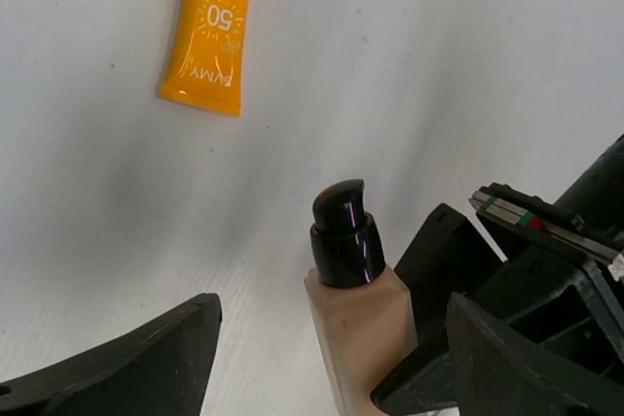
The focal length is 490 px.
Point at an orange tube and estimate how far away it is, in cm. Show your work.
Pixel: (205, 67)
Opposite edges: (179, 16), (244, 30)
Size in the image = sqrt((244 - 179)^2 + (30 - 16)^2) = 66 px
Physical size ≈ 3.5 cm
Distance from the camera = focal length * physical size / size in the image = 490 * 3.5 / 66 = 26.0 cm
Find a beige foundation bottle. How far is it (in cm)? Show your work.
Pixel: (360, 307)
Opposite edges: (315, 326), (410, 302)
Size in the image = sqrt((410 - 315)^2 + (326 - 302)^2) = 98 px
Physical size ≈ 3.4 cm
Distance from the camera = focal length * physical size / size in the image = 490 * 3.4 / 98 = 17.0 cm
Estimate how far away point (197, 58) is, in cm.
25.9
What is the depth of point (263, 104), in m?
0.303
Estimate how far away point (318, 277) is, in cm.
17.6
